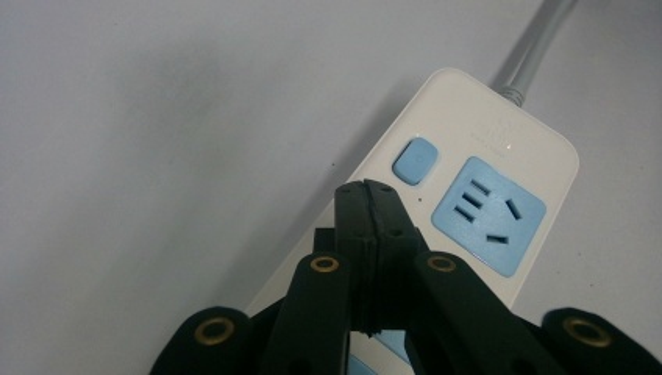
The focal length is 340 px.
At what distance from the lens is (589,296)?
14.8cm

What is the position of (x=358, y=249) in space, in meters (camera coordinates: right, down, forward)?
(0.006, 0.014, 0.078)

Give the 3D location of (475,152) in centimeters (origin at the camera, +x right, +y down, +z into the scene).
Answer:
(5.6, -1.4, 13.2)

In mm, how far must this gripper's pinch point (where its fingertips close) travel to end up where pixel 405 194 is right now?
21

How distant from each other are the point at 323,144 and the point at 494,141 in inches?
2.85

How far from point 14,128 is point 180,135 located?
0.069m

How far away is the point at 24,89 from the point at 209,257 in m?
0.116

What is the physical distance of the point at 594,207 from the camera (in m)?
0.162

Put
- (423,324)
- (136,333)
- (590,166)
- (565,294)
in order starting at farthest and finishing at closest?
1. (590,166)
2. (565,294)
3. (136,333)
4. (423,324)

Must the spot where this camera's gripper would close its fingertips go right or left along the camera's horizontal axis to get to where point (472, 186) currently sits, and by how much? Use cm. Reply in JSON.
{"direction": "right", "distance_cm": 4.3}

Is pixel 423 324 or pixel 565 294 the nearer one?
pixel 423 324

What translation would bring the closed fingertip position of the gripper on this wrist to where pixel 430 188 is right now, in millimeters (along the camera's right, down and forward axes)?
(27, -7, 12)

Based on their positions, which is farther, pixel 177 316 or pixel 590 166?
pixel 590 166

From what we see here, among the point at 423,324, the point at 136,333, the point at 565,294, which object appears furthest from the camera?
the point at 565,294

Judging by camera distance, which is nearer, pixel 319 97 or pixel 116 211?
pixel 116 211

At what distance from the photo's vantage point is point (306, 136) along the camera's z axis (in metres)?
0.159

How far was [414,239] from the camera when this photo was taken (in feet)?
0.254

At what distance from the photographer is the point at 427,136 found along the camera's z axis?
0.132 m

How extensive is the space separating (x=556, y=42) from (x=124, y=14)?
237 millimetres

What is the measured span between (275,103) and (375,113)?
4.9 centimetres

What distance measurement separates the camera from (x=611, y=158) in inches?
6.77

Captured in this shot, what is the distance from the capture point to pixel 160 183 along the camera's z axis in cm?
14.5

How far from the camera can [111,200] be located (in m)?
0.141

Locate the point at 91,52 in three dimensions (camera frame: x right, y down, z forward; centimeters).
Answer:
(-11.5, -6.5, 16.2)

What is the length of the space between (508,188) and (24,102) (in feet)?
0.685

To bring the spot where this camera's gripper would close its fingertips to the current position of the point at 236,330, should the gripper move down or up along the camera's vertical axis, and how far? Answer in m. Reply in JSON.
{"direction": "down", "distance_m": 0.017}

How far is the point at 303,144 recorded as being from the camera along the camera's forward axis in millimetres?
158
